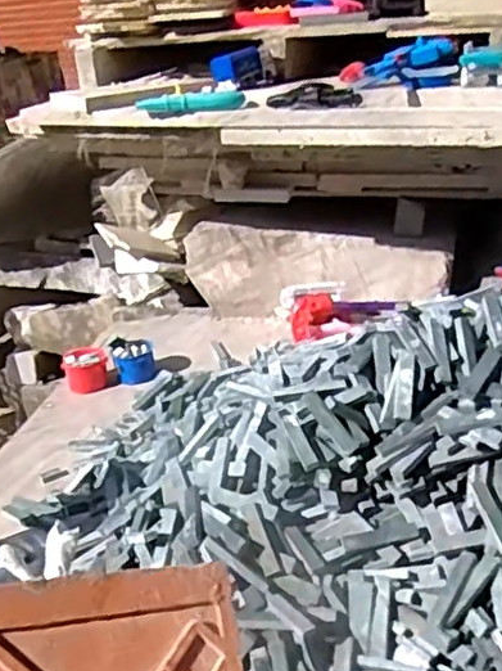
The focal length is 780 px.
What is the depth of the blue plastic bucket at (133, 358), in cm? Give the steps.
Endpoints: (112, 361), (155, 361)
Actual size ~ 6.7 cm
Size in the image = 155 - 112 = 43 px
Distance from the camera = focal length * actual size / size in the image = 780 * 6.7 / 43 = 121.5 cm
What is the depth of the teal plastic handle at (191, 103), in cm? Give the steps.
Endpoints: (137, 109), (245, 99)
Actual size ~ 15.3 cm
Size in the image = sqrt((245 - 137)**2 + (109 - 99)**2) = 108 px
Distance from the camera = focal length * actual size / size in the image = 780 * 15.3 / 108 = 110.5 cm
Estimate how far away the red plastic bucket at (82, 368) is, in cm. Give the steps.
Endpoints: (84, 347), (84, 394)
Actual size ~ 7.2 cm
Size in the image = 394 - 347 = 47 px
Distance from the camera = focal length * actual size / size in the image = 780 * 7.2 / 47 = 119.5 cm
